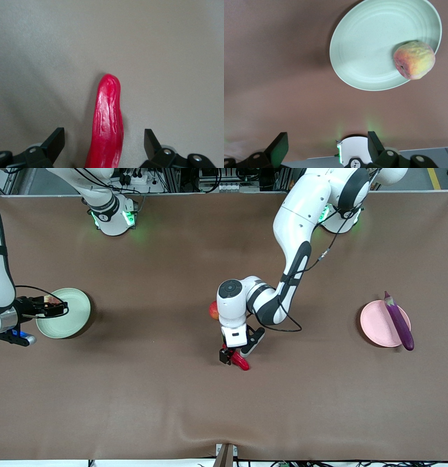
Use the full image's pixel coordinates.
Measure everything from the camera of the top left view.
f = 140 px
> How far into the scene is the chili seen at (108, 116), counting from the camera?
0.143 m
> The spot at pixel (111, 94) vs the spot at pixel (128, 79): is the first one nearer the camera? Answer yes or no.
Yes
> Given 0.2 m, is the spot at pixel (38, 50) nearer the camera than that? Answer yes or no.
Yes
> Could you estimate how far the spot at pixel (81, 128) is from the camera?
0.157 m
